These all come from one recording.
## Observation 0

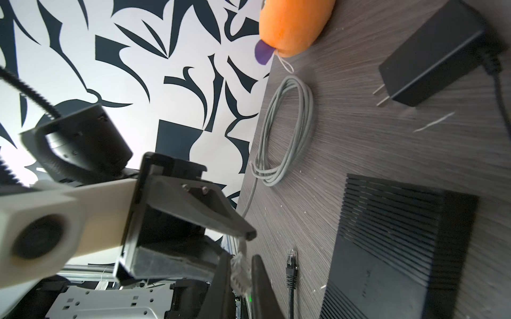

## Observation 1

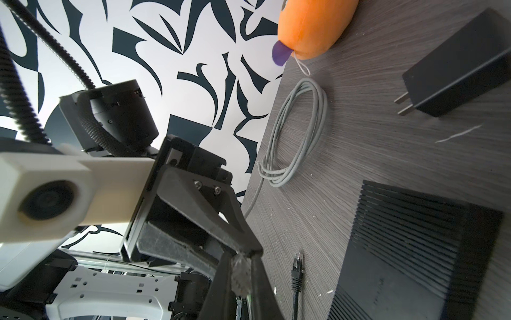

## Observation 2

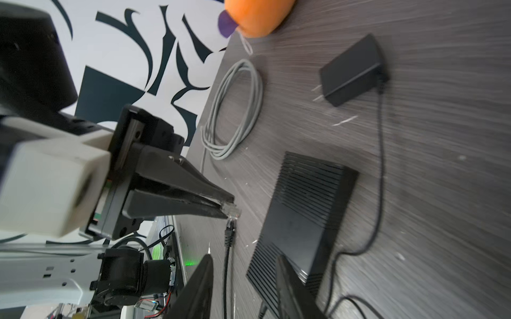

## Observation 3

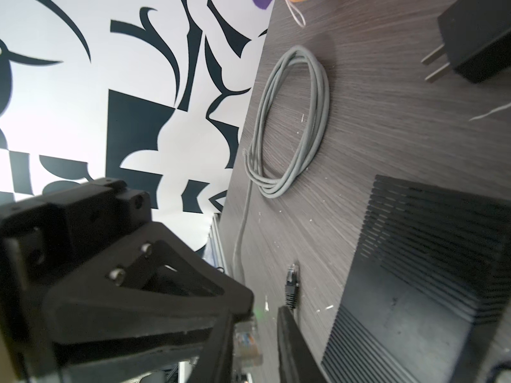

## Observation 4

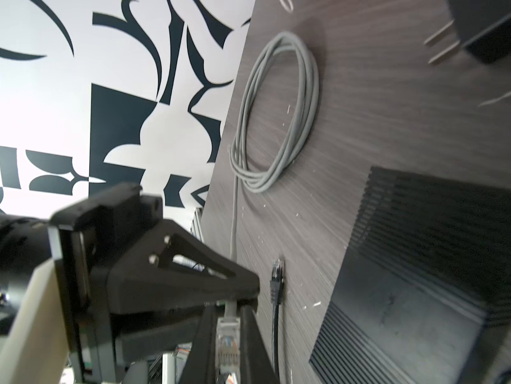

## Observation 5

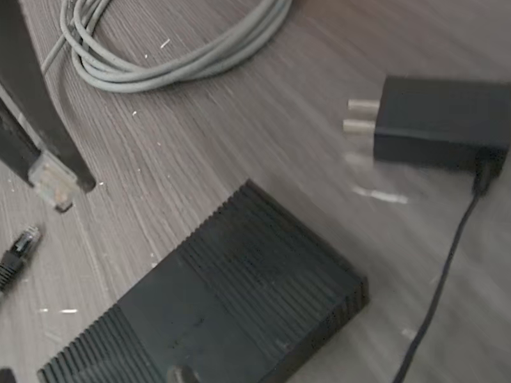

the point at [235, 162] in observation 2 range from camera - 13 in
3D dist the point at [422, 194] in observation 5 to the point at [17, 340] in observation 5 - 9 in
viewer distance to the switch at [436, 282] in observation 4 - 4 in
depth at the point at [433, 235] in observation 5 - 9 in
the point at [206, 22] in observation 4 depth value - 18 in
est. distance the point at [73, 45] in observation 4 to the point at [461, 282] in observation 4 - 24 in
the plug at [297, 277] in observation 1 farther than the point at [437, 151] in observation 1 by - 4 in
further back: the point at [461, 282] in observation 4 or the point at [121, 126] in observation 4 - the point at [121, 126] in observation 4
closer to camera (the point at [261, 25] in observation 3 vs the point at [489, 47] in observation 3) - the point at [489, 47] in observation 3
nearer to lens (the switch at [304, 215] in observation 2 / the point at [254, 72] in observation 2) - the switch at [304, 215] in observation 2
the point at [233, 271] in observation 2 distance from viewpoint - 10 in
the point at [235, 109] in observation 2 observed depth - 15 in
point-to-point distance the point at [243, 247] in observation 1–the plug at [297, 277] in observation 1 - 7 in
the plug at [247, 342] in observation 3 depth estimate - 4 in
